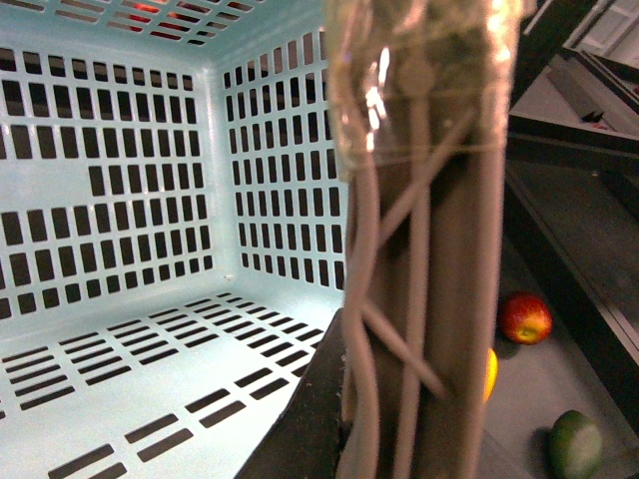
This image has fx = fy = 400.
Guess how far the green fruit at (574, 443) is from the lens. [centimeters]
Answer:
About 52.5 cm
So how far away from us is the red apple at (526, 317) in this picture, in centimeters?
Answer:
About 65.4 cm
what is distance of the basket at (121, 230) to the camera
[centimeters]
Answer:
About 29.7 cm
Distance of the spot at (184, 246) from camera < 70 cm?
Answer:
Yes
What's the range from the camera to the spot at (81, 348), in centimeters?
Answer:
About 26.2 cm
